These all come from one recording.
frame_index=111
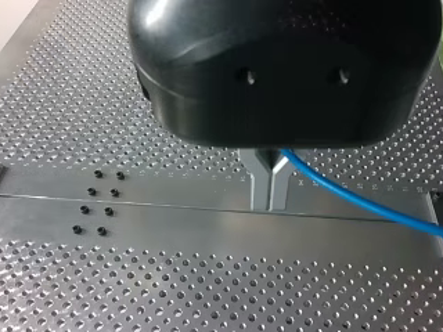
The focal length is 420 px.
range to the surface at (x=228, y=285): 47.0 cm
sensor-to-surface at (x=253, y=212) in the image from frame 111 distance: 53.6 cm
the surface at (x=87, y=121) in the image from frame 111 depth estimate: 65.7 cm
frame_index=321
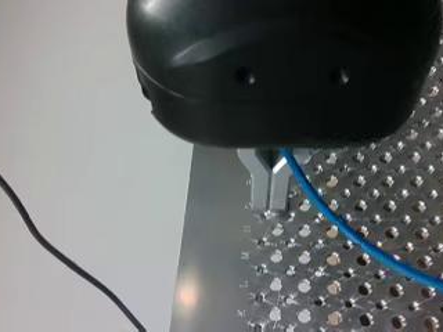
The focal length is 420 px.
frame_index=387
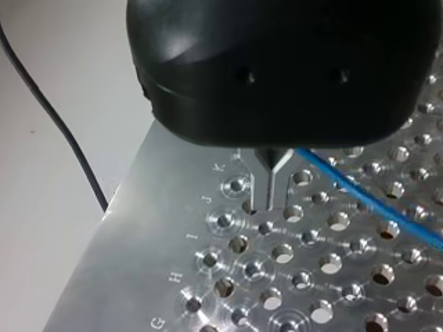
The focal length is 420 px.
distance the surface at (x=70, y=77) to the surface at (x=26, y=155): 27.6 cm
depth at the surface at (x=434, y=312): 15.1 cm
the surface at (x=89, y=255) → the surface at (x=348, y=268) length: 11.8 cm
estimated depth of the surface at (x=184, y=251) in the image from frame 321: 31.6 cm
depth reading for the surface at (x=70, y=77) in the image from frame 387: 129.9 cm
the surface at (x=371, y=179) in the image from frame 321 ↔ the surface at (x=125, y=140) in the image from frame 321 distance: 20.9 cm
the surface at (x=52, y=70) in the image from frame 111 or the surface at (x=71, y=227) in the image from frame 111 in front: the surface at (x=71, y=227) in the image from frame 111
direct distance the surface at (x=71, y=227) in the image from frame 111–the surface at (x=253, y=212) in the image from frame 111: 22.7 cm
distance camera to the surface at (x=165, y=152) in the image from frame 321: 36.0 cm
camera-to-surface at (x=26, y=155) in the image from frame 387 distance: 117.7 cm
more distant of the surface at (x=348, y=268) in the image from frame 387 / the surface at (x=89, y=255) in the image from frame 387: the surface at (x=89, y=255) in the image from frame 387
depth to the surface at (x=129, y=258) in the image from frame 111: 49.5 cm
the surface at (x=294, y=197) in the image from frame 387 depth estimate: 19.3 cm
